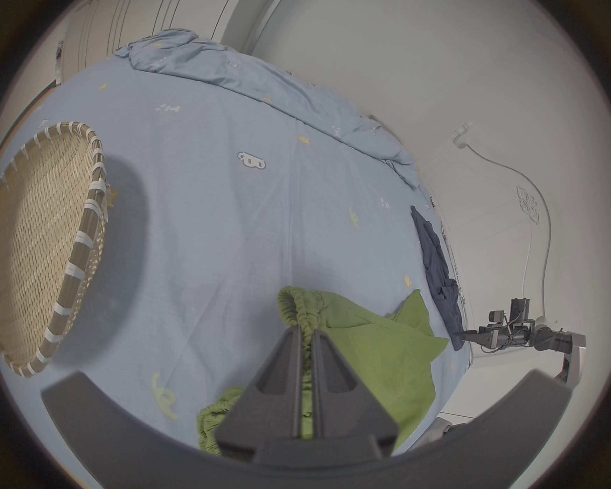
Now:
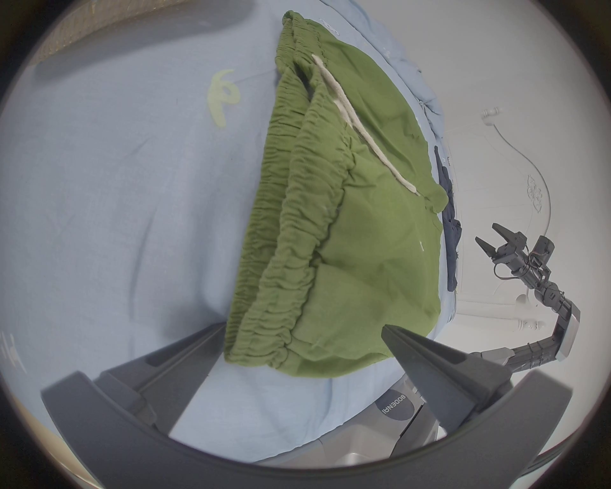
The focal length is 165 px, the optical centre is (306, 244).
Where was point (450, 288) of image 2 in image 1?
[457, 347]
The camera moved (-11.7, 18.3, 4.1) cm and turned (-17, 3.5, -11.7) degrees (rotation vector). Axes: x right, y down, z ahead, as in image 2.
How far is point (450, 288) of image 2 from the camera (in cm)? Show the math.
Same point in image 1: (457, 347)
Lens distortion: too large to triangulate
Depth by eye ~ 54.3 cm
